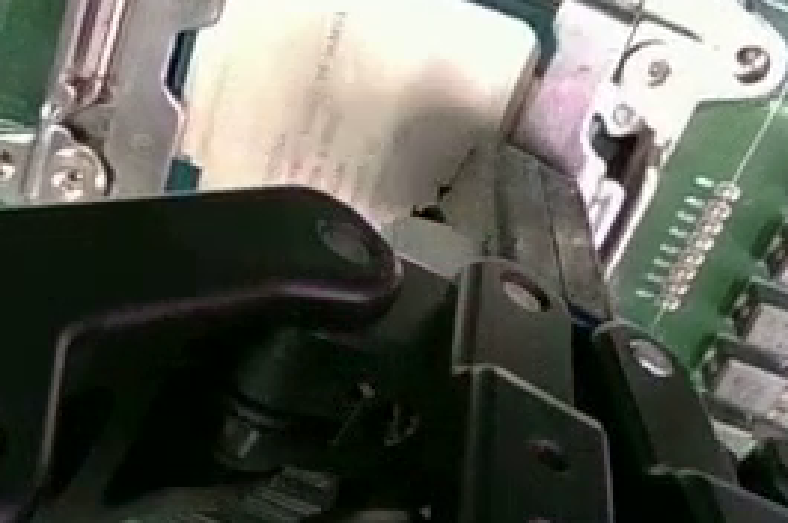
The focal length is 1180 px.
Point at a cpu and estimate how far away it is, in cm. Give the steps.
Position in the image: (337, 78)
Edge pixels: (194, 47), (495, 137)
Apparent span = sqrt((495 - 194)^2 + (137 - 47)^2) = 314 px
Real span: about 4.3 cm
Depth = focal length * real span / apparent span = 1180 * 4.3 / 314 = 16.2 cm
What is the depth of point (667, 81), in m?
0.159
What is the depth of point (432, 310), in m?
0.123
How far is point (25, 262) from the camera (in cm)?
9.1
